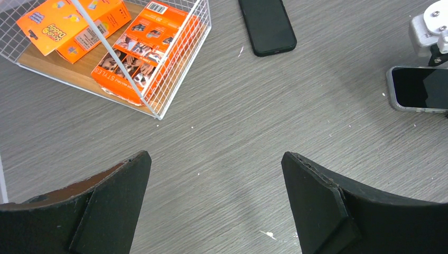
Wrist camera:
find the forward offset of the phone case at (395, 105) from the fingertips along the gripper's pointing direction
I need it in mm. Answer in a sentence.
Counting only the direction the gripper points, the phone case at (395, 105) is ahead of the jaw tips by 166 mm.
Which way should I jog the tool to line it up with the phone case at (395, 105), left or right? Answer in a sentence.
Horizontally, the phone case at (395, 105) is offset from the gripper to the right.
